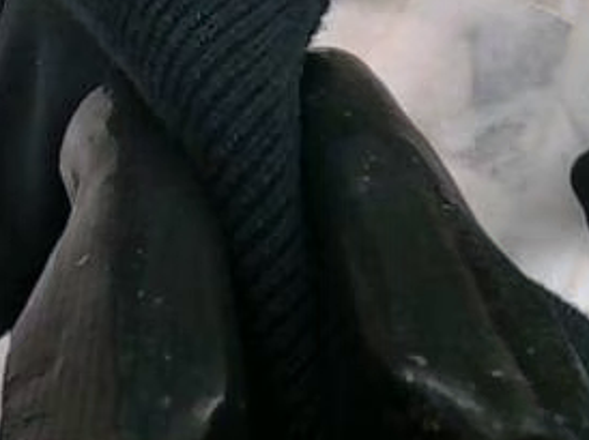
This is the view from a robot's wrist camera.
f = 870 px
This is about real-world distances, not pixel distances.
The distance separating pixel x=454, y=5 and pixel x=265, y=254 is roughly 107 cm.
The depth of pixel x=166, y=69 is 7 cm.
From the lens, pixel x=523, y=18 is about 110 cm away.
